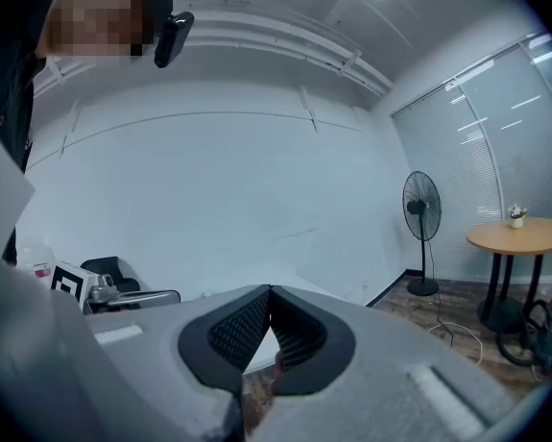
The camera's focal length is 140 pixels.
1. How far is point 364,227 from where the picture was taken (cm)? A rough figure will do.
144
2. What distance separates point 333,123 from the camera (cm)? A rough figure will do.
144
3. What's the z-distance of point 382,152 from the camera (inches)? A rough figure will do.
71
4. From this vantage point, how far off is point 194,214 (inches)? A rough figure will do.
34
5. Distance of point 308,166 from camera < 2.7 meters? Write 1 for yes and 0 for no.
1
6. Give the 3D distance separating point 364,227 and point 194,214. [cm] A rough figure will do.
160
